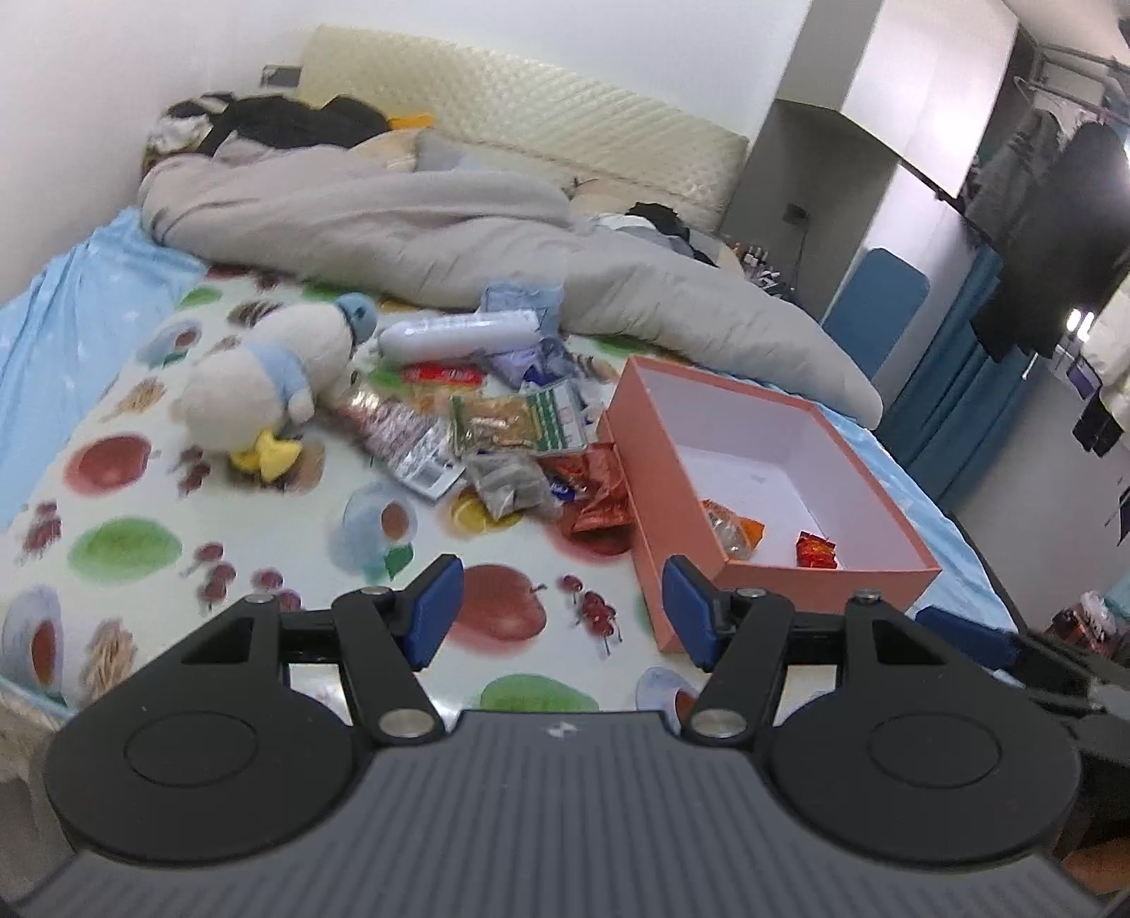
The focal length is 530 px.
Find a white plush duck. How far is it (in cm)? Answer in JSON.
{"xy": [245, 393], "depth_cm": 39.9}
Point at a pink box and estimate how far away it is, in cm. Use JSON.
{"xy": [696, 435], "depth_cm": 72.5}
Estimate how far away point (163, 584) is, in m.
0.308
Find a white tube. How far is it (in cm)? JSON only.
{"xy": [488, 332], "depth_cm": 69.2}
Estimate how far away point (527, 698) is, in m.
0.356
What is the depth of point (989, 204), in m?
1.103
